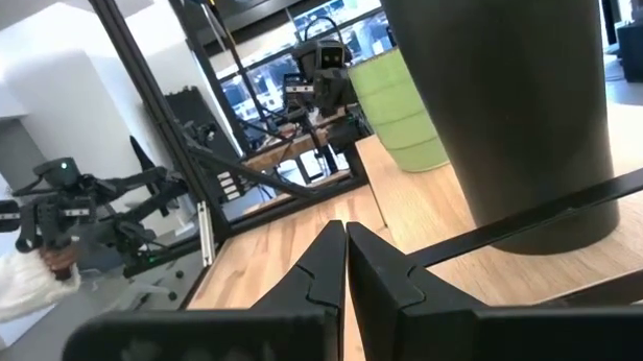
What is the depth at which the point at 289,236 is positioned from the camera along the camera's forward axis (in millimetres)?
690

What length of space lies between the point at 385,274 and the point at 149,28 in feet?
16.62

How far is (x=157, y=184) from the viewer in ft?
2.70

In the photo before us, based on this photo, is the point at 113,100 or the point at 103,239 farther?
the point at 113,100

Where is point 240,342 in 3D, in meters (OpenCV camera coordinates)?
(-0.008, 0.017, 0.035)

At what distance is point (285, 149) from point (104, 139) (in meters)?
2.98

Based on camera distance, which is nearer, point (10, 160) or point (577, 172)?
point (577, 172)

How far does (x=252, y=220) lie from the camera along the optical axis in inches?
32.38

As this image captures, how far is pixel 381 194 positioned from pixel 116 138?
13.851 feet

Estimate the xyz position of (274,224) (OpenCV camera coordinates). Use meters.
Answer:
(-0.109, 0.102, 0.784)

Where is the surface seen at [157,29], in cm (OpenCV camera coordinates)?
(-206.9, -189.9, 422.4)

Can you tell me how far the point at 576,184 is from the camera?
5.81 inches

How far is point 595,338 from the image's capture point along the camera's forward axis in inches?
1.42

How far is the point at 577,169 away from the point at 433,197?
107mm

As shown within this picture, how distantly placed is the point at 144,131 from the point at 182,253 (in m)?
3.64

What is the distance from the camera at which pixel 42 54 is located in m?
3.56

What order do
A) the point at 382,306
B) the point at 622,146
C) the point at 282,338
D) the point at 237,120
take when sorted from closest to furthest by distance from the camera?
the point at 282,338 → the point at 382,306 → the point at 622,146 → the point at 237,120

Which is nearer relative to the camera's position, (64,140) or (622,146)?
(622,146)

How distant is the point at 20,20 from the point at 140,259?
4166 mm

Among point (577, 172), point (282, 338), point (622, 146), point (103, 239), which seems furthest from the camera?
point (103, 239)

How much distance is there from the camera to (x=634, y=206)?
162 mm

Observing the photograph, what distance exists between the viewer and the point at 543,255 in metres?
0.16

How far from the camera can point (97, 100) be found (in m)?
3.66
